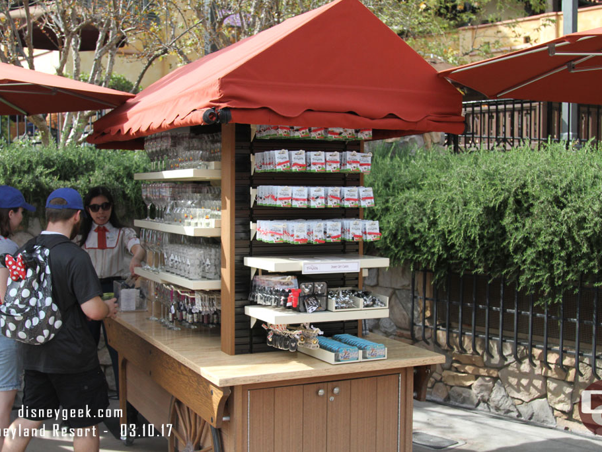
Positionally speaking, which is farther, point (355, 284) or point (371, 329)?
point (371, 329)

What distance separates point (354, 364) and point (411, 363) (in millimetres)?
352

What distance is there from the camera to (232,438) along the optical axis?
138 inches

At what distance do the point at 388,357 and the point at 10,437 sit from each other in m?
2.21

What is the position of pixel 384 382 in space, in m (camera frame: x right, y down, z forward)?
(0.48, 0.90, 3.83)

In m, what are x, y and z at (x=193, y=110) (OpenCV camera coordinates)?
(-0.56, -0.60, 3.47)

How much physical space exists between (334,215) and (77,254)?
1.54 metres

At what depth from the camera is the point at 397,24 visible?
10.2 m

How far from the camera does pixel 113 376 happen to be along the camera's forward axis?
6614mm

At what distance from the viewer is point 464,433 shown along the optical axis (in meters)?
5.37

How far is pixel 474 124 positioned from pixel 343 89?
22.5 feet

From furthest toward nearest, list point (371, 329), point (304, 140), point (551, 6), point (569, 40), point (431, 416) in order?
point (551, 6), point (371, 329), point (431, 416), point (304, 140), point (569, 40)

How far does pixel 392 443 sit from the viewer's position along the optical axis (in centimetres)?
389

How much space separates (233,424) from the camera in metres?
3.49

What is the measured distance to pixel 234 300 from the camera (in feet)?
12.7

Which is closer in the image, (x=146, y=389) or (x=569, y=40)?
(x=569, y=40)

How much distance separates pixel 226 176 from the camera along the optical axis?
12.7ft

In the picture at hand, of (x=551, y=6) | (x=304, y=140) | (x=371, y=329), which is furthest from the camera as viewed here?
(x=551, y=6)

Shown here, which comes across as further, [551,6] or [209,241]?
[551,6]

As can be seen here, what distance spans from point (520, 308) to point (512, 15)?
1466cm

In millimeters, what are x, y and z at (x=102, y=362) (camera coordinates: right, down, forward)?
(-1952, 1336, 6524)

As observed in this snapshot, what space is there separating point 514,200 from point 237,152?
8.27 feet

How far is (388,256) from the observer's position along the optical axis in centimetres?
632
